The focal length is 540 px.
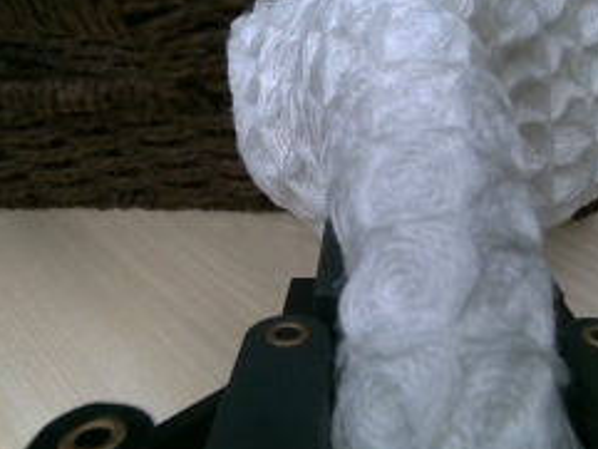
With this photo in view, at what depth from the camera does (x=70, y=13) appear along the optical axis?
0.471ft

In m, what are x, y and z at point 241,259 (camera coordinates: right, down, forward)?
(-0.021, 0.013, 0.215)

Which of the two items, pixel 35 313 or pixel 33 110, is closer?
pixel 33 110

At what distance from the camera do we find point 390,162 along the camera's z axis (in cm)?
7.0

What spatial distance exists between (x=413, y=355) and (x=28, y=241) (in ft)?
0.71

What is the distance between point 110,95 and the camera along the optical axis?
174 millimetres

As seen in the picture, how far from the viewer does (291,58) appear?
94mm

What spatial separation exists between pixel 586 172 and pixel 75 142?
0.571 ft

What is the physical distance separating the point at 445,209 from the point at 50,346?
0.18 meters

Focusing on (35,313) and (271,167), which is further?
(35,313)

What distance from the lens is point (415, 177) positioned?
6.8 cm

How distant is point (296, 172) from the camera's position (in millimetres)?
100

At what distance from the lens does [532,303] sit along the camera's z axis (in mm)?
63

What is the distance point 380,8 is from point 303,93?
19 millimetres

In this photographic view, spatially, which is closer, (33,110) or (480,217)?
(480,217)

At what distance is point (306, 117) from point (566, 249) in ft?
0.48

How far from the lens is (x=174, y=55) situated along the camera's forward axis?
0.508 ft

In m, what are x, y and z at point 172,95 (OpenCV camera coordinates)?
(-0.038, -0.040, 0.170)

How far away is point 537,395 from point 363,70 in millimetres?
48

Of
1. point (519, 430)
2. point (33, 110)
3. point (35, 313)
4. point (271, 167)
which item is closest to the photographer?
point (519, 430)

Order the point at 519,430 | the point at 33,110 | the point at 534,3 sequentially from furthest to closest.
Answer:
1. the point at 33,110
2. the point at 534,3
3. the point at 519,430

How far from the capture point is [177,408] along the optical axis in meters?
0.19

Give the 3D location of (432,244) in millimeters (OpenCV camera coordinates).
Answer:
(16, 2, 64)
